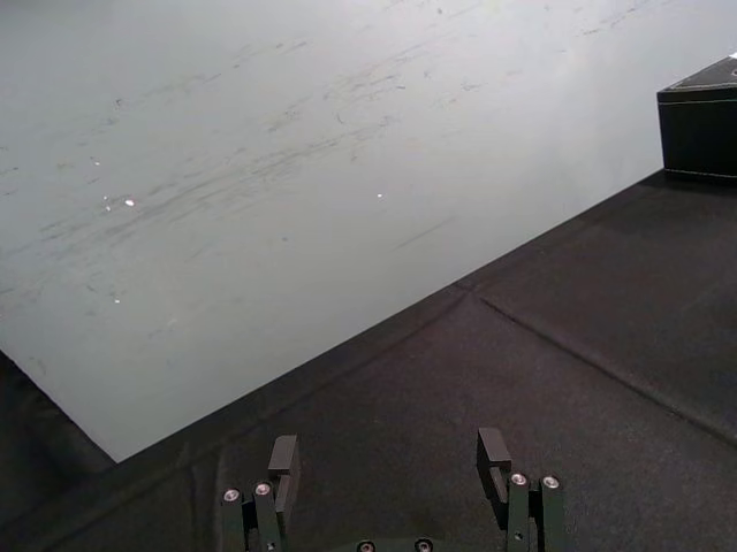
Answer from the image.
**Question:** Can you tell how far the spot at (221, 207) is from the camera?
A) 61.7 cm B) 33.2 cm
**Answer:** A

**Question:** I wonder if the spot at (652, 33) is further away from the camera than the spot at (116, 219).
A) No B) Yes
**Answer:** B

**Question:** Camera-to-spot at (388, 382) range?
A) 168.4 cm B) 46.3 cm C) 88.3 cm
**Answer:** B

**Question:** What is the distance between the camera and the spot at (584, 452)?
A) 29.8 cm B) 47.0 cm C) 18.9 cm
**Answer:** A

